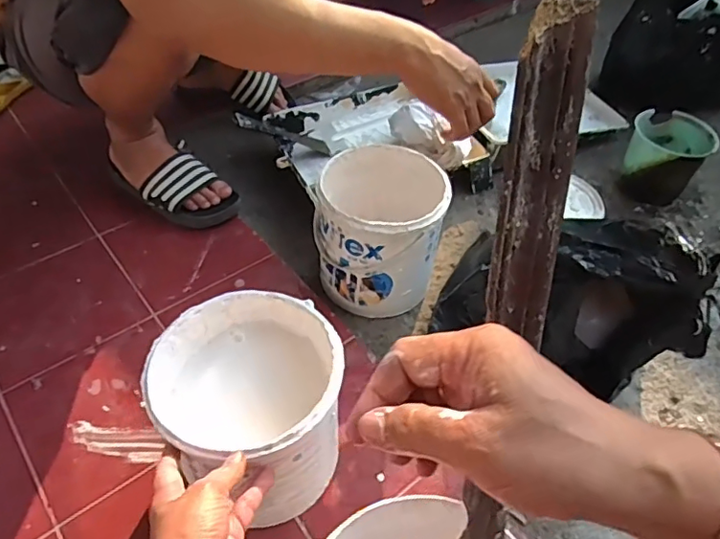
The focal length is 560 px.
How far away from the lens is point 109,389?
2.309 ft

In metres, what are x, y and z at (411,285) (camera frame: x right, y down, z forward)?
(0.074, 0.024, 0.803)

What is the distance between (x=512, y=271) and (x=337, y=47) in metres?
0.344

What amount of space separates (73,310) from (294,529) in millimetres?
430

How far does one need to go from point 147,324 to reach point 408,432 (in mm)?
620

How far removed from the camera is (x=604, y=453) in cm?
21.0

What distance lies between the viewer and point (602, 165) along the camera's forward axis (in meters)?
1.045

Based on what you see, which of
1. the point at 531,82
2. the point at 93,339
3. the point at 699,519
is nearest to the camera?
the point at 699,519

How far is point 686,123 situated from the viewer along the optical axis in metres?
0.959

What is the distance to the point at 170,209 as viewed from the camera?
87.8cm

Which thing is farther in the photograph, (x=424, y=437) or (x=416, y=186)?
(x=416, y=186)

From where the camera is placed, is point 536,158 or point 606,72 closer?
point 536,158

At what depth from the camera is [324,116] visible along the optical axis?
1.090m

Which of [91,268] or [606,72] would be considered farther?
[606,72]

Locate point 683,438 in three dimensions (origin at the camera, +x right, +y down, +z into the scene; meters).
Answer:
(0.130, 0.068, 0.222)

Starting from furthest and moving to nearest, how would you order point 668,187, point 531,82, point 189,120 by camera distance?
point 189,120, point 668,187, point 531,82

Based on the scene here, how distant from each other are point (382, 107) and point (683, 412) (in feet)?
2.424

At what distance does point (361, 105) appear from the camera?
3.611ft

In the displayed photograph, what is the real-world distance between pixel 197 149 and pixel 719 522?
102.7 cm

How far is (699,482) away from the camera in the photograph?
0.210m

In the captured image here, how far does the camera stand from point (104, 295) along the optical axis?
2.602 feet

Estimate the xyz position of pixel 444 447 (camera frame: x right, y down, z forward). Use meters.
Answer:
(0.034, 0.071, 0.222)

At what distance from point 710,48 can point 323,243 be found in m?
0.848
